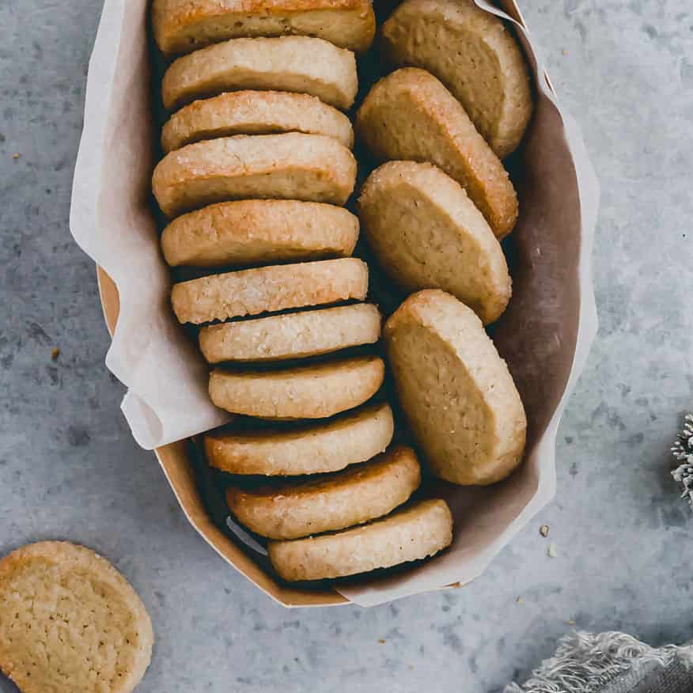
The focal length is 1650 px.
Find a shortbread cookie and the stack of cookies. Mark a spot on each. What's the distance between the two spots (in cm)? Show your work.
Shortbread cookie: pixel (264, 6), depth ≈ 40.8 cm
Stack of cookies: pixel (282, 234), depth ≈ 40.1 cm
Offset across the image ≈ 5.7 cm
Depth offset = 40.8 - 40.1 = 0.7 cm
Straight-line distance = sqrt(offset across the image^2 + depth offset^2) = sqrt(5.7^2 + 0.7^2) = 5.7 cm
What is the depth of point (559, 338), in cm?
43.0
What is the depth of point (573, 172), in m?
0.420
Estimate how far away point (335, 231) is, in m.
0.411
